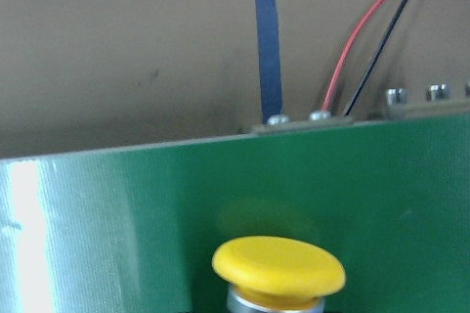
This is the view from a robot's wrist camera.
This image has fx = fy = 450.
2 cm wide hole, the yellow cap at (279, 273) pass or not
Return JSON. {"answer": false}
